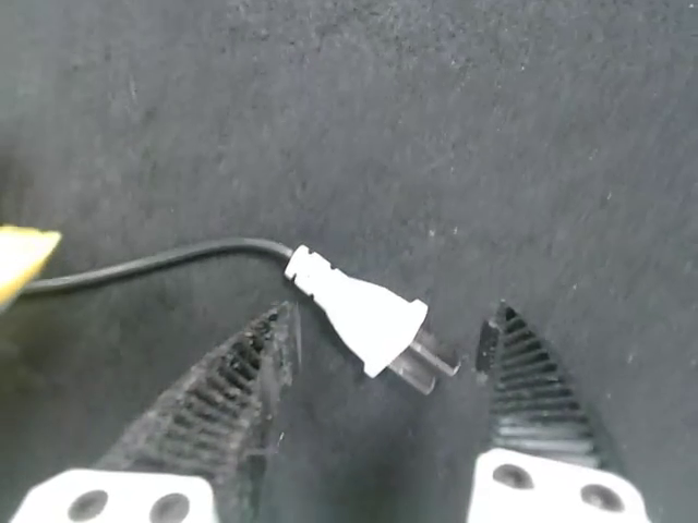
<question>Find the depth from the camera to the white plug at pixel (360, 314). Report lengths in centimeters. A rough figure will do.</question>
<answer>I'd say 13 centimeters.</answer>
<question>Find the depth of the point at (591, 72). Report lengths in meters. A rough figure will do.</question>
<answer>That's 0.16 meters.</answer>
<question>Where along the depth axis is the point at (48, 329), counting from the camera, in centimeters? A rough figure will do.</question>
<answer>Maybe 13 centimeters.</answer>
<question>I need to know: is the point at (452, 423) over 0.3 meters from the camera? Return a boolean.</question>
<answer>False</answer>
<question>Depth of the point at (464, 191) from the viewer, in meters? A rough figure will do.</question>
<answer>0.15 meters from the camera.</answer>
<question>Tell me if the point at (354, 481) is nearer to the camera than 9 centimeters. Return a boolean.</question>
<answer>False</answer>
